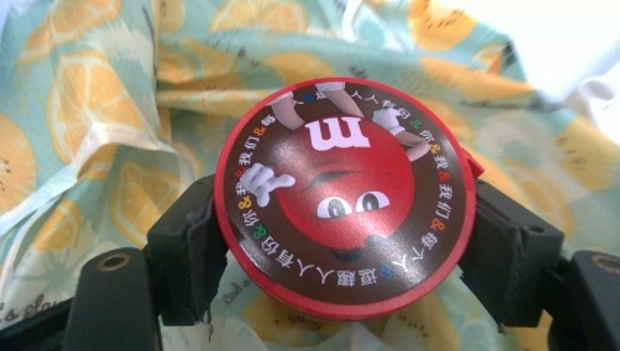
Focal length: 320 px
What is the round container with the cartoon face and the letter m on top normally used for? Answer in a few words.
Holding candy
Please tell me the depth of pixel (107, 256) as seen from the camera.
0.066 m
If you measured from the camera, would pixel (369, 27) or pixel (433, 218) be closer?
pixel (433, 218)
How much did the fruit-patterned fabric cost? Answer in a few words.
Can't tell from the photo
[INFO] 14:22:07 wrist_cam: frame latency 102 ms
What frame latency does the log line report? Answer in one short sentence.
The frame latency is 102 ms.
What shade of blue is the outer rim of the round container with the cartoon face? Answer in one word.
Red
how far away is the red-lidded candy tub located at (344, 198) from the camera in this shot
0.072 m
